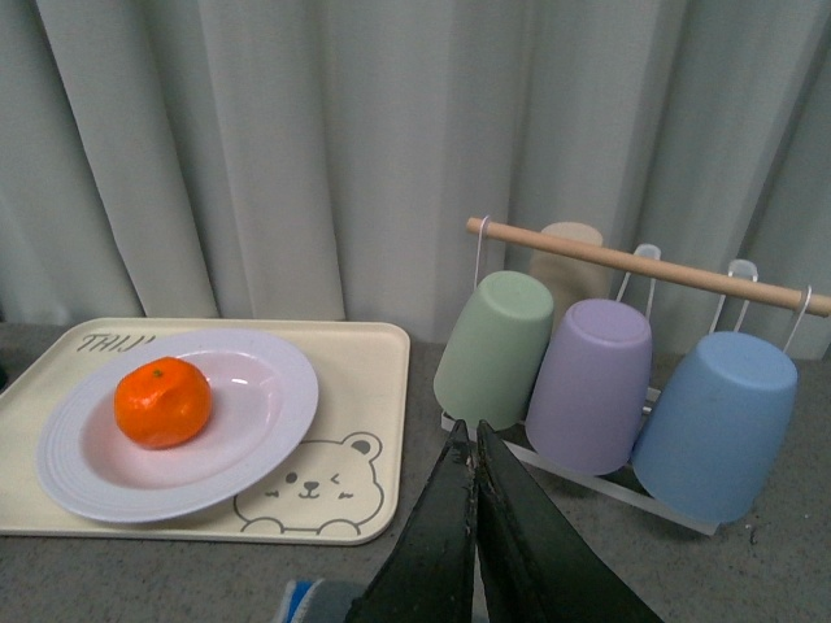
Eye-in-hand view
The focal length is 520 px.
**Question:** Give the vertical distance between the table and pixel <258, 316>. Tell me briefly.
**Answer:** Its height is 2.5 centimeters.

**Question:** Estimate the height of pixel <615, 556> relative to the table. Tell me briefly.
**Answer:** Its height is 0.0 centimeters.

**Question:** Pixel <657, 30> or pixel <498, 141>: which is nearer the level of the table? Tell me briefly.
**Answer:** It's pixel <498, 141>.

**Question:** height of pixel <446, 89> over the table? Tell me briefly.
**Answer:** It's 27.1 centimeters up.

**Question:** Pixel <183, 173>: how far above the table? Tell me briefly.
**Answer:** Its height is 18.6 centimeters.

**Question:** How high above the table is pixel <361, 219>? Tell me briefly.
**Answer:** Its height is 14.2 centimeters.

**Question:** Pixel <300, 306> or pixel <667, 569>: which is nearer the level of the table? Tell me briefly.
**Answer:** Pixel <667, 569> is lower.

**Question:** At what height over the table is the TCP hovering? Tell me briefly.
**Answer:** I'd estimate 26.6 centimeters.

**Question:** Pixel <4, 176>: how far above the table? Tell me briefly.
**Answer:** It's 18.8 centimeters up.

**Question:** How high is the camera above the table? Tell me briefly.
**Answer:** The camera is at 33.8 centimeters.

